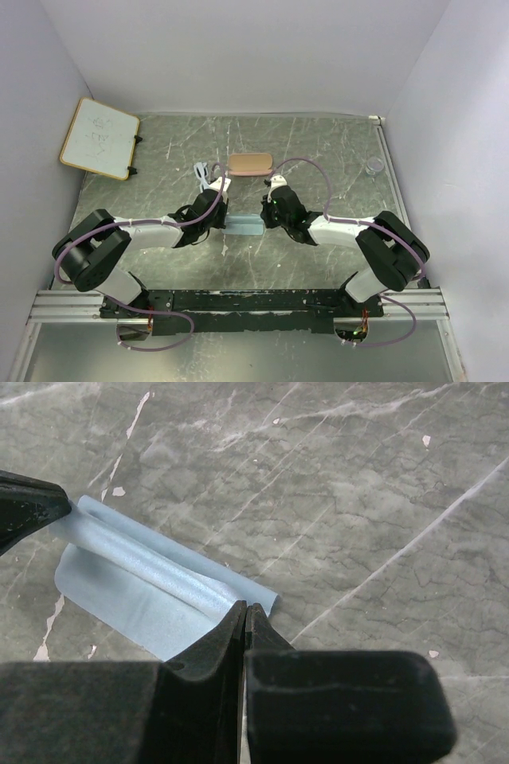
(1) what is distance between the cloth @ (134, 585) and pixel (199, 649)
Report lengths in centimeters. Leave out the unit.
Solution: 11.8
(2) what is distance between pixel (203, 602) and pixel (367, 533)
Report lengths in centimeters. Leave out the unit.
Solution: 9.5
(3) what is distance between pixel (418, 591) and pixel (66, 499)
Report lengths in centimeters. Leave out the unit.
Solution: 19.4
